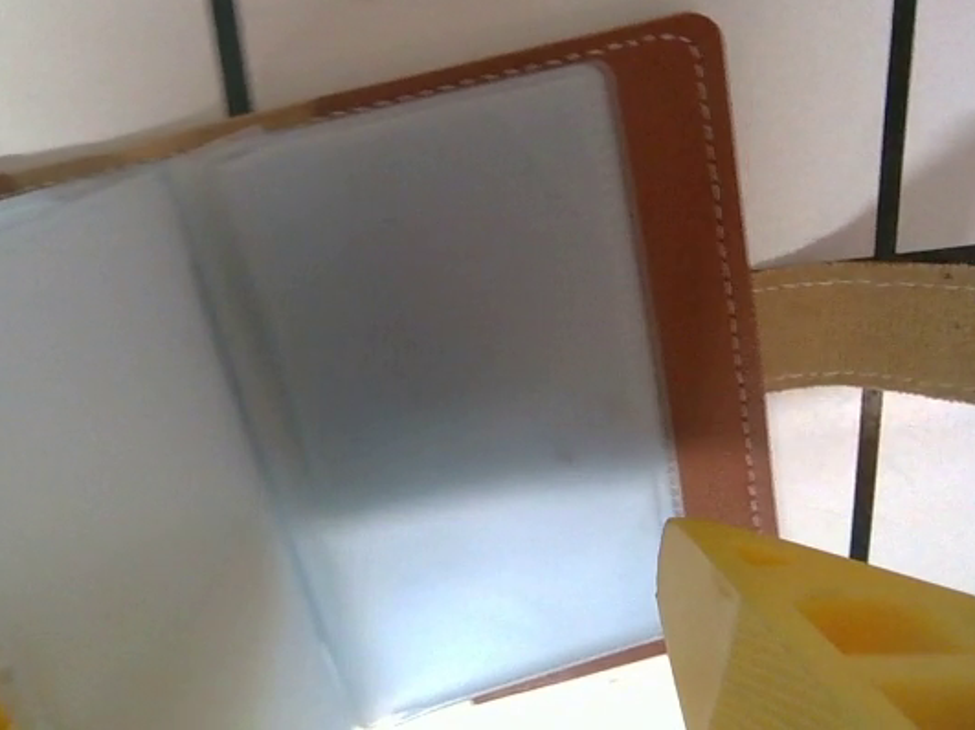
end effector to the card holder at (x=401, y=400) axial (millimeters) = 15
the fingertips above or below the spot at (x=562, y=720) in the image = above
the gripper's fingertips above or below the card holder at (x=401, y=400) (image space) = below
